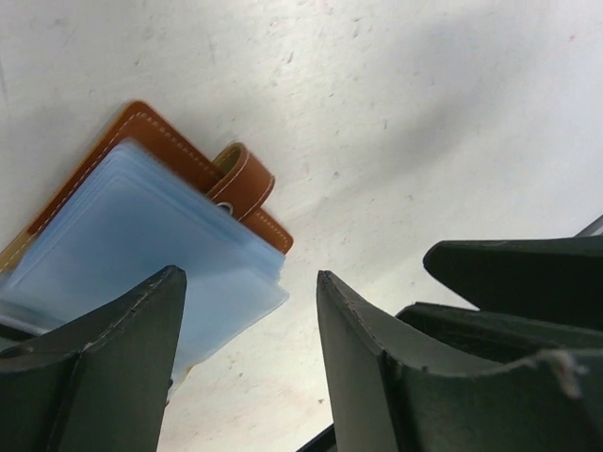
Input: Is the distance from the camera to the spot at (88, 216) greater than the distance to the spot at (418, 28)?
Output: nope
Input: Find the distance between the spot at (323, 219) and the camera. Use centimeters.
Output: 21.9 cm
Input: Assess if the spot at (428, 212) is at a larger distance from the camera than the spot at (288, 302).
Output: yep
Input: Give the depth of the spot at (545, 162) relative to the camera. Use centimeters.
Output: 35.8 cm
